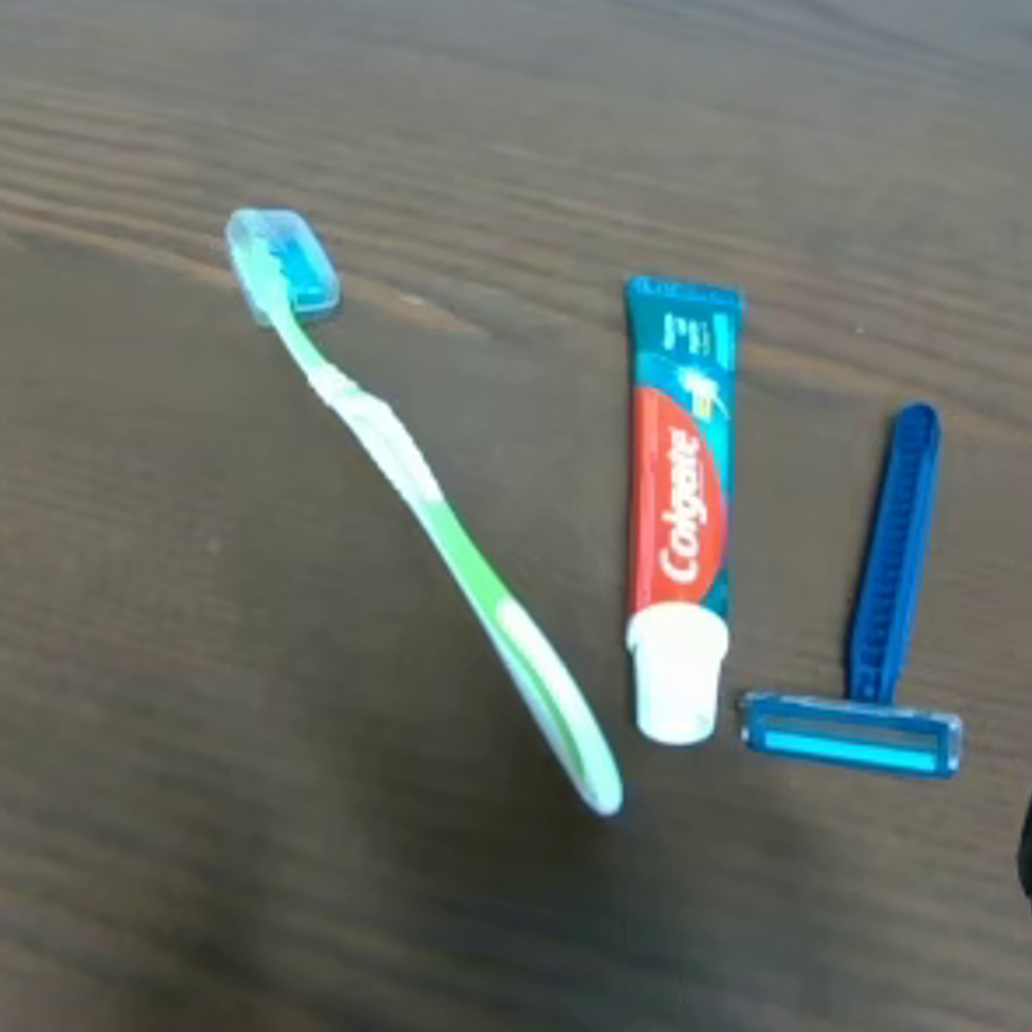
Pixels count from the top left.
Prompt: If the robot was trying to centre the blue plastic razor at (855,732), did its aim overshoot to the right?
Response: No

Prompt: Someone named the side of the toothpaste tube at (683,313) that the blue plastic razor at (855,732) is on and got it right. Which side did they name, left or right?
Response: Right

Prompt: If a grasp were aimed at the exact centre of this view, on which side of the toothpaste tube at (683,313) would the gripper close, right or left?
Response: Left

Prompt: If this picture were rotated 90 degrees clockwise, which of the toothpaste tube at (683,313) or the blue plastic razor at (855,732) would be further left?
Response: The blue plastic razor

